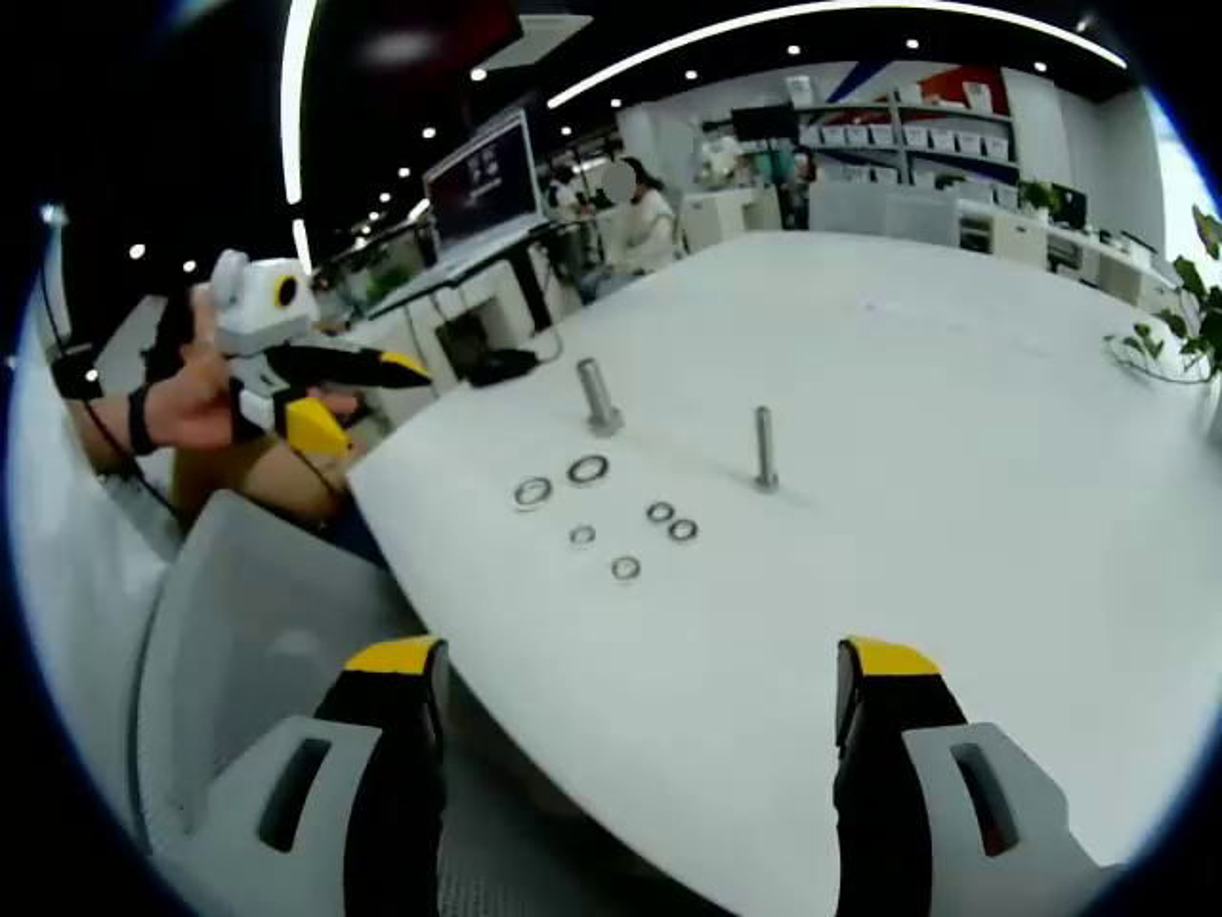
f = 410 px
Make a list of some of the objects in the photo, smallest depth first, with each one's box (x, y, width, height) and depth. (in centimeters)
1. metal bolt: [754, 407, 25, 86]; 25.8 cm
2. metal washer: [567, 455, 42, 32]; 33.1 cm
3. metal bolt: [577, 357, 47, 80]; 35.7 cm
4. black monitor: [424, 113, 118, 139]; 64.4 cm
5. white chair: [810, 181, 78, 54]; 87.2 cm

